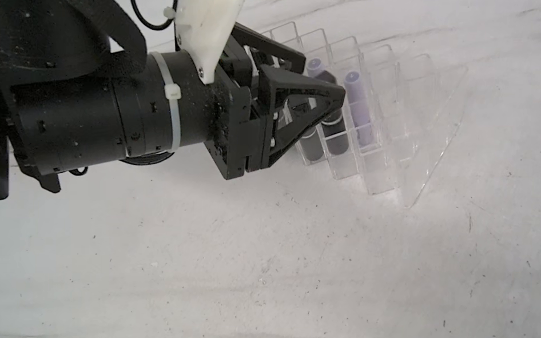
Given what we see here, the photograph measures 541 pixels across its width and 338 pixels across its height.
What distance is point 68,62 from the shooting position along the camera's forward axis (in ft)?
0.676

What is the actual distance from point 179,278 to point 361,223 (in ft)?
0.622

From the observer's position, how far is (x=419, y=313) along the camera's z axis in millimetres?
296

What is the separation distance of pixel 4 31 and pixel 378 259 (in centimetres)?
29.1

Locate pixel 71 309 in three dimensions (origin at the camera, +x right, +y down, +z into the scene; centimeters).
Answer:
(-21.2, 14.3, 41.4)

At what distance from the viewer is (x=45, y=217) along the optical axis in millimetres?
508

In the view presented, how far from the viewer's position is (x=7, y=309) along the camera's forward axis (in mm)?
444

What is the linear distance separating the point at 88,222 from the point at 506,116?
1.564ft

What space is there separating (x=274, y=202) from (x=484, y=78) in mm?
252

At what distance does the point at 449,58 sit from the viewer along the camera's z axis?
432 millimetres

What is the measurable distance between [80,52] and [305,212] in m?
0.238

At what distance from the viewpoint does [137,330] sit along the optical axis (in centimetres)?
37.4

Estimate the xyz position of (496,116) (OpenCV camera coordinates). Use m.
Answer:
(0.224, -0.047, 0.372)

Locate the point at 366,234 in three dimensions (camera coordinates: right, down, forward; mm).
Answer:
(90, 58, 349)

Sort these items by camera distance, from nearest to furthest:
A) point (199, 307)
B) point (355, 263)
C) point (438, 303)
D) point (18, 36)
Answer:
1. point (18, 36)
2. point (438, 303)
3. point (355, 263)
4. point (199, 307)

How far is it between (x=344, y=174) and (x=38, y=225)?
39.0cm

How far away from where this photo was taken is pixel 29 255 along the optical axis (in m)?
0.480

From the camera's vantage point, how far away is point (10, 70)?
19.9 cm

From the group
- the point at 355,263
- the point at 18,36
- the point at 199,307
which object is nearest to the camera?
the point at 18,36

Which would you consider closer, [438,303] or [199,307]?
[438,303]

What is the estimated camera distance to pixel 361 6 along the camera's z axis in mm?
532

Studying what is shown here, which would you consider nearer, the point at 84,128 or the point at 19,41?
the point at 19,41

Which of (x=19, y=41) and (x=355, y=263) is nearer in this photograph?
(x=19, y=41)
